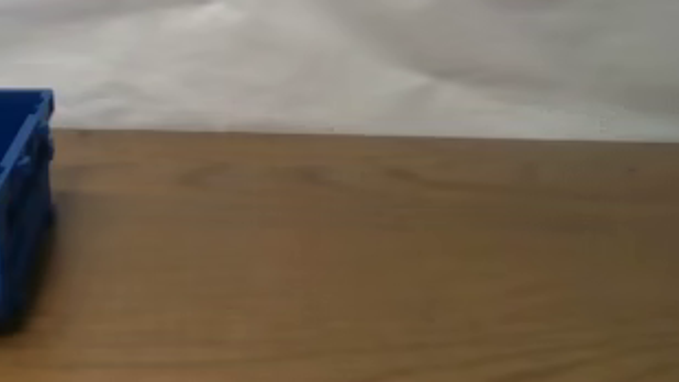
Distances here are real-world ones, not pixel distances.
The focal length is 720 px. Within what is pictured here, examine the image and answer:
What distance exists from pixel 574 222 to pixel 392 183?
13.1 cm

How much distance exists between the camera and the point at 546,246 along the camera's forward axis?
510 millimetres

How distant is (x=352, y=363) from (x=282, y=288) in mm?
71

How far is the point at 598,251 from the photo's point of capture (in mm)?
514

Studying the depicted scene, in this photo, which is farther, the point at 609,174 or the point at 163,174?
the point at 609,174

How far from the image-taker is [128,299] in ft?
1.297

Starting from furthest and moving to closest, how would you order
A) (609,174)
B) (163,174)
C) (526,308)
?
(609,174), (163,174), (526,308)

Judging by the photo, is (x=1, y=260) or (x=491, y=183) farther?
(x=491, y=183)

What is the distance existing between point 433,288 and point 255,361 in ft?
0.428

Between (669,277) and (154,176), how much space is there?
0.356 m

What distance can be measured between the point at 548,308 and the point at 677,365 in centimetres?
7.0

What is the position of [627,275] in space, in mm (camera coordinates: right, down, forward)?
(179, 55, 490)

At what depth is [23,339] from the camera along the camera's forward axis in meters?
0.352

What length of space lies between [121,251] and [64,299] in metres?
0.059

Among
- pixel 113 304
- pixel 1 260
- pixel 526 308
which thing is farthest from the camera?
pixel 526 308

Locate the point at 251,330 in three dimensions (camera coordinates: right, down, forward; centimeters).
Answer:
(-4.8, 7.6, 38.7)

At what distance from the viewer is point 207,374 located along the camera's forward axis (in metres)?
0.352

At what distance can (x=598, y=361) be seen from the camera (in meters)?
0.406

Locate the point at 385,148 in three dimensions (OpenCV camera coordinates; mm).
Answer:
(36, -36, 629)

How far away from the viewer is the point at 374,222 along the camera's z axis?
0.510m

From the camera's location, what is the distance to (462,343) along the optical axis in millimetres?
404

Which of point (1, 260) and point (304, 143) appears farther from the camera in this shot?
point (304, 143)

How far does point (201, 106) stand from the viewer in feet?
1.974
